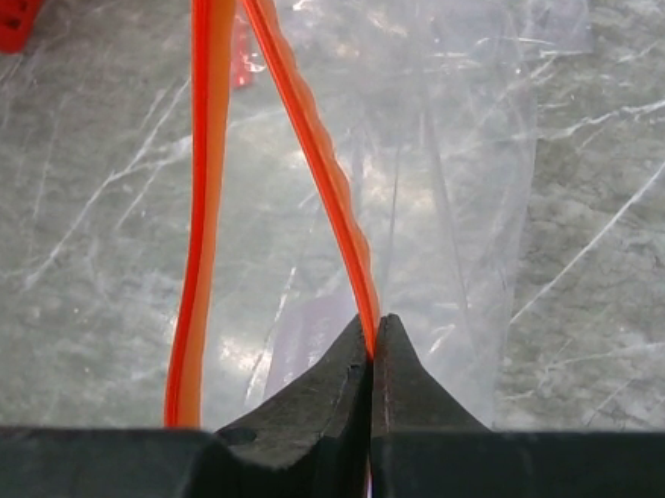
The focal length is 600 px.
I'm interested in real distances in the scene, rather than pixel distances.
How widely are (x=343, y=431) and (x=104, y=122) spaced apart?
0.44 meters

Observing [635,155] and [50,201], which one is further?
[50,201]

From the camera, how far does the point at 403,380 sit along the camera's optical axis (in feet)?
0.32

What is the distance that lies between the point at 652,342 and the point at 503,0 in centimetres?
24.1

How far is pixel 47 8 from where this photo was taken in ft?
1.61

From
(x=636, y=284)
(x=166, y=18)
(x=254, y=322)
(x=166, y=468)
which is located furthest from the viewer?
(x=166, y=18)

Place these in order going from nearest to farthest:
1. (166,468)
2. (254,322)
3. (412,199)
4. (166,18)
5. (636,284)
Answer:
(166,468) → (636,284) → (412,199) → (254,322) → (166,18)

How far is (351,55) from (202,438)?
0.41 m

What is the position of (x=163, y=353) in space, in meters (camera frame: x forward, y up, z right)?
(0.443, -0.075, -0.120)

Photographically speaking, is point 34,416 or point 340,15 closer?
point 340,15

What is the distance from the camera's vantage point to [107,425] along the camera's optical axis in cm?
45.3

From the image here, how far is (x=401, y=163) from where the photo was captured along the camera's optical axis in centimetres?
40.0

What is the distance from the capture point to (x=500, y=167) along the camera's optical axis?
1.249 ft

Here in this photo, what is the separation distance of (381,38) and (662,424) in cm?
30.9

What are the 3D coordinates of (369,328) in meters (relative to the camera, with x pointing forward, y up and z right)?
(0.132, -0.018, 0.008)

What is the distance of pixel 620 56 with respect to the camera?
36.3cm

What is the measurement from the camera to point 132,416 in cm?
44.7

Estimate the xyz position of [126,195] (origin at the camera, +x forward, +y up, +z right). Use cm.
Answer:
(46.0, 4.0, -15.1)

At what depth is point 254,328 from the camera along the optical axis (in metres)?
0.42

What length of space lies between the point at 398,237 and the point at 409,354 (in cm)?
28.8

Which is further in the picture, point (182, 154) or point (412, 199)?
point (182, 154)

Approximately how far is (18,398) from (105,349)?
0.08 meters

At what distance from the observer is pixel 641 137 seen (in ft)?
1.17
